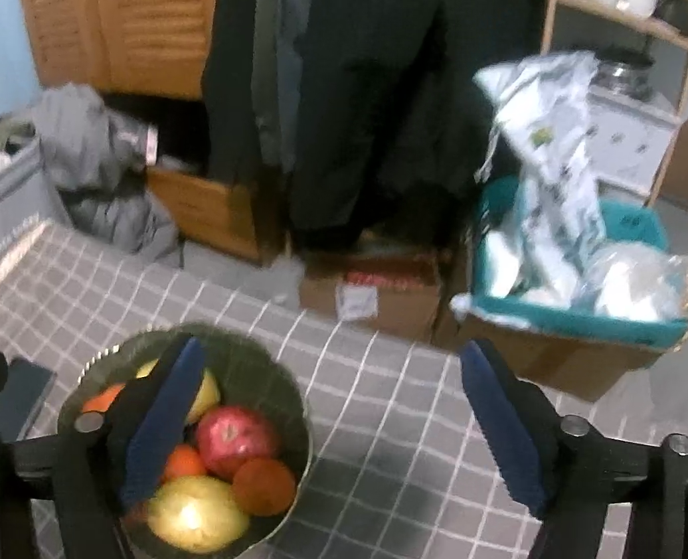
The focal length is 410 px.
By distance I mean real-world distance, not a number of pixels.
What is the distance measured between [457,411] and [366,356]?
0.342 ft

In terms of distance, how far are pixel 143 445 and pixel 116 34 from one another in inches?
35.97

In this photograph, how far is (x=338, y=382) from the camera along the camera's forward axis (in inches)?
15.31

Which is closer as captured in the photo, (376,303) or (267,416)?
(267,416)

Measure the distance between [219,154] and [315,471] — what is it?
53.3 centimetres

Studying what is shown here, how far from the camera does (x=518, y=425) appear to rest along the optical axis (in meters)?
0.080

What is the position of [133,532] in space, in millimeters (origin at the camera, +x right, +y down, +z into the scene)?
(-179, 229, 275)

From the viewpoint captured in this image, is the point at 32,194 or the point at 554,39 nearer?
the point at 32,194

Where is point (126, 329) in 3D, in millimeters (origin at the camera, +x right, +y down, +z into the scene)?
(-253, 64, 432)

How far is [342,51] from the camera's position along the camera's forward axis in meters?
0.440

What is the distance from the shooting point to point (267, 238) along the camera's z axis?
3.101ft

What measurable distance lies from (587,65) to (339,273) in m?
0.603

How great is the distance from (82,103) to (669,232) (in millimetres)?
1848

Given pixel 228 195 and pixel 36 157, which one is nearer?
pixel 36 157

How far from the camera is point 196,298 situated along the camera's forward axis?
0.448 m

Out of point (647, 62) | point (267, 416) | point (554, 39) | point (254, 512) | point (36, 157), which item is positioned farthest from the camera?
point (554, 39)

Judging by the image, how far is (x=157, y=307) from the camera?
0.444 metres

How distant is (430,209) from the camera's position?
652mm

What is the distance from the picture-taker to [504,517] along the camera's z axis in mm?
299

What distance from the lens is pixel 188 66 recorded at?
0.659 metres

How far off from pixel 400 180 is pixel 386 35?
0.836 feet

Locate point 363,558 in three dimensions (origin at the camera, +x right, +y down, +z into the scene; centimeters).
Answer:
(1.7, 21.9, 26.7)

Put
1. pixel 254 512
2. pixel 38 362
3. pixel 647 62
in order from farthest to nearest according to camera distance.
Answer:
pixel 647 62 → pixel 38 362 → pixel 254 512
